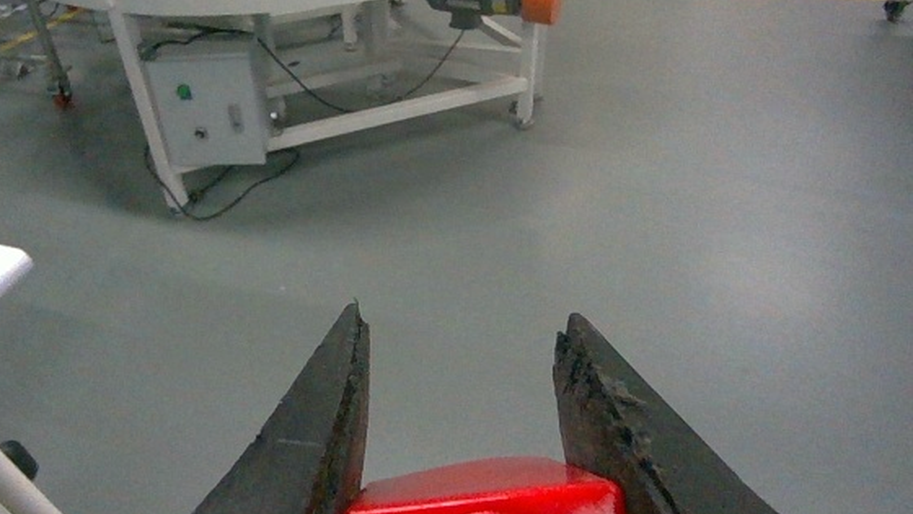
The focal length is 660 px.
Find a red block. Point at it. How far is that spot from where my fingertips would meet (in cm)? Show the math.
Where the fingertips would meet: at (458, 329), depth ~ 10.1 cm
Red block: at (501, 508), depth ~ 7.2 cm
Ahead = object depth - fingertip depth = 7.2 - 10.1 = -2.9 cm
Right of the fingertips ~ 0.2 cm
Down from the fingertips ~ 1.3 cm
Straight-line distance = sqrt(ahead**2 + right**2 + down**2) = sqrt((-2.9)**2 + 0.2**2 + 1.3**2) = 3.2 cm
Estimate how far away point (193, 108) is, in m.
1.647
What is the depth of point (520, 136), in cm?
211.6
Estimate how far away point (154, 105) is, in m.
1.641
